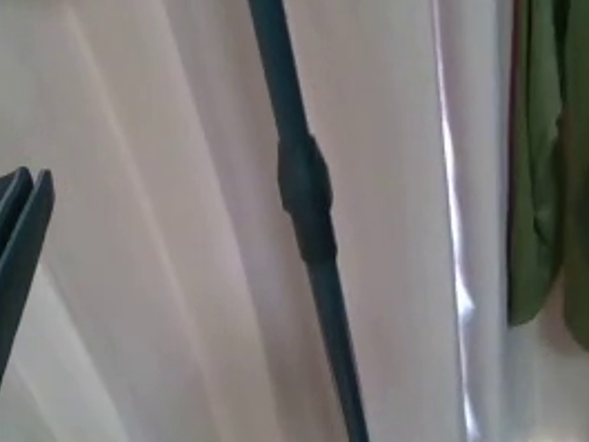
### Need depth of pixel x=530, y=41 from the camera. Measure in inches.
25 in.

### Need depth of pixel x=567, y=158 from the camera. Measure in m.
0.69 m.

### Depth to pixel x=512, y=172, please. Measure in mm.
730 mm.

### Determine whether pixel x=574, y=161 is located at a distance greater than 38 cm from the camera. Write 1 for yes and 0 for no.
1

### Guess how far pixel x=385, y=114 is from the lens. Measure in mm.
637 mm.

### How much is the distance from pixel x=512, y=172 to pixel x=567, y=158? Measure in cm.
6 cm.

